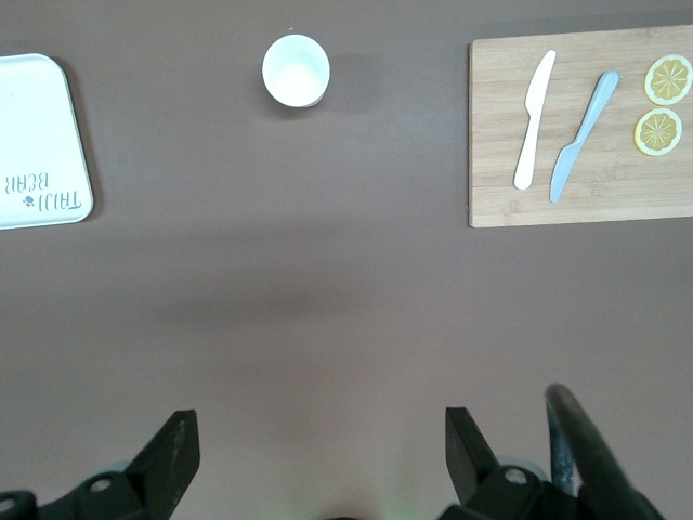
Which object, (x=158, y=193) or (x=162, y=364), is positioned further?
(x=162, y=364)

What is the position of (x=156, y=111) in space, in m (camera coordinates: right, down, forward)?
(-0.260, -0.203, 0.562)

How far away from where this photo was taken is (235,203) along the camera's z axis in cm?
58.5

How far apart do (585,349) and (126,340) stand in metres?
0.691

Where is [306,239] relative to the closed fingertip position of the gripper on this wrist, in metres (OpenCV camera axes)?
(-0.049, -0.091, 0.430)

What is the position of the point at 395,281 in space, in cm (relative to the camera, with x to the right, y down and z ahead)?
(6.7, 2.8, 60.4)

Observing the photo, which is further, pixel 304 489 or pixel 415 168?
pixel 304 489

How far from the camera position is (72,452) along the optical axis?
26.50 inches

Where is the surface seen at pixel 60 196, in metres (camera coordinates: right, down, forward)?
(-0.407, -0.092, 0.585)

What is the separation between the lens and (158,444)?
0.123 meters

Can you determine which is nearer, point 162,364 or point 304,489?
point 162,364

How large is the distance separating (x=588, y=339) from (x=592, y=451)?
23.91 inches

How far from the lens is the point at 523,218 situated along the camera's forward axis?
0.576 metres

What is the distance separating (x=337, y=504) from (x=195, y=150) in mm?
595

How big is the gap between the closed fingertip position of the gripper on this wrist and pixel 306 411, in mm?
518

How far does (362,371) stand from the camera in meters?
0.634

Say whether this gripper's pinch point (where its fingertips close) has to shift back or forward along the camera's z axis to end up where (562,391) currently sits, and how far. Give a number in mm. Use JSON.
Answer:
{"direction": "back", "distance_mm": 51}

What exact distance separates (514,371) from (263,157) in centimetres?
48.2

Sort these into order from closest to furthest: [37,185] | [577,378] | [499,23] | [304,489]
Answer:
[499,23] < [37,185] < [577,378] < [304,489]

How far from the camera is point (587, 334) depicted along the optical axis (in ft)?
2.020

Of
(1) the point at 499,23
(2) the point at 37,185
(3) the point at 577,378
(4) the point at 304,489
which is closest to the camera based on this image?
(1) the point at 499,23

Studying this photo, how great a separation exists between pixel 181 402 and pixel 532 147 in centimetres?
63.4

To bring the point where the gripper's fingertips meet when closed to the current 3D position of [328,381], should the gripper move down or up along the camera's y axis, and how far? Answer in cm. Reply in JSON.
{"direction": "down", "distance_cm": 12.3}

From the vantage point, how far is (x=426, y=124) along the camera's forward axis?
0.559m

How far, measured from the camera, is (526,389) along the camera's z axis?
2.087ft

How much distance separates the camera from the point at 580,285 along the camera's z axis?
600mm

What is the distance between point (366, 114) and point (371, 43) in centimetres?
8.8
